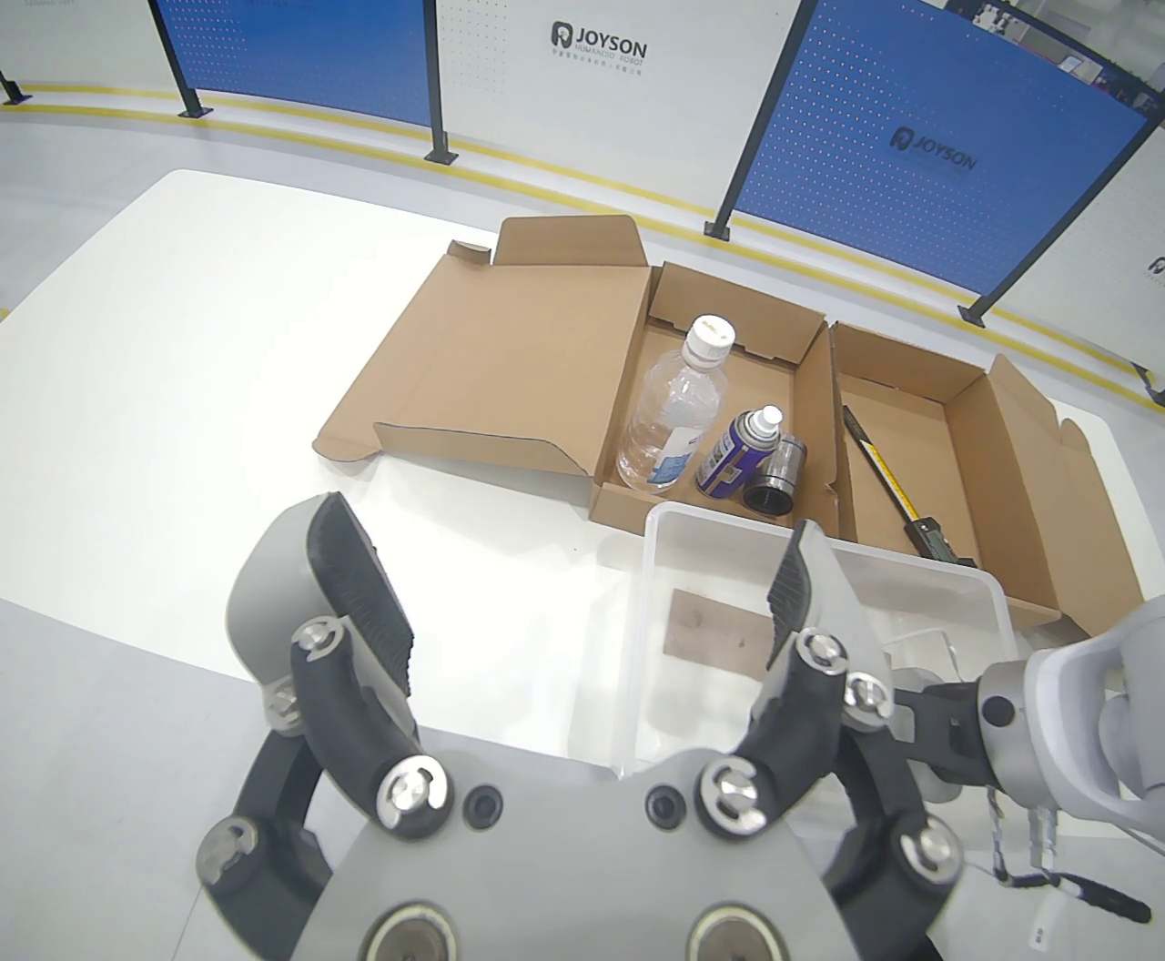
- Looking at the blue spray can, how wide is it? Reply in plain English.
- The true width of the blue spray can is 39 millimeters.
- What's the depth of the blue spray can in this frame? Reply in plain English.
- The distance between the lens and the blue spray can is 365 millimeters.
